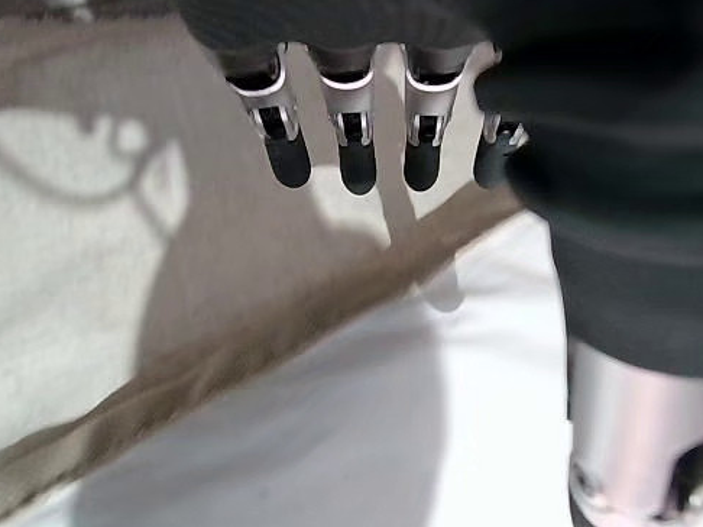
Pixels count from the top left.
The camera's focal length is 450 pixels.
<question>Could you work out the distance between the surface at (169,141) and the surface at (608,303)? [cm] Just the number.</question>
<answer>27.0</answer>
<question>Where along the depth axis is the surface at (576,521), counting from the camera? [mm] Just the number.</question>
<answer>82</answer>
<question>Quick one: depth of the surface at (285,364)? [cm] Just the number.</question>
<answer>22.3</answer>
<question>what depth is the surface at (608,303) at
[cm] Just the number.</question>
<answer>6.0</answer>
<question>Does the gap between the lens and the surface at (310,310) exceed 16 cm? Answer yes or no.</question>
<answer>yes</answer>
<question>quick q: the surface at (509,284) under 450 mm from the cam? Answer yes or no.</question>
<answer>yes</answer>
